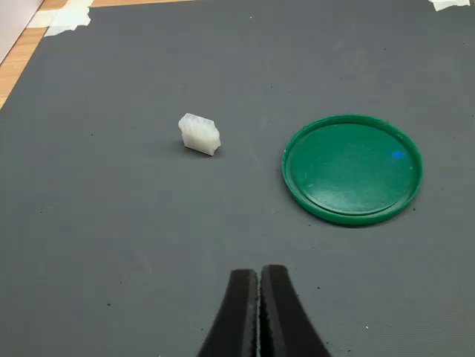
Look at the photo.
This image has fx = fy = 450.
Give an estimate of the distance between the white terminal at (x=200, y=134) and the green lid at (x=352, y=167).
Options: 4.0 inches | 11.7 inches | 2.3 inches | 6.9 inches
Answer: 4.0 inches
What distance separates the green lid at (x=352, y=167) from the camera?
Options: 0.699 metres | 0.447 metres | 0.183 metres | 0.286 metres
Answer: 0.286 metres
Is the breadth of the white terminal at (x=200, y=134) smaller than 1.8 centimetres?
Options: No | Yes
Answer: No
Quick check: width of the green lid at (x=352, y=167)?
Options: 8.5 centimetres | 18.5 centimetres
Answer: 8.5 centimetres
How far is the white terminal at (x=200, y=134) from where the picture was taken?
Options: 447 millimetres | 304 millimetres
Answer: 304 millimetres
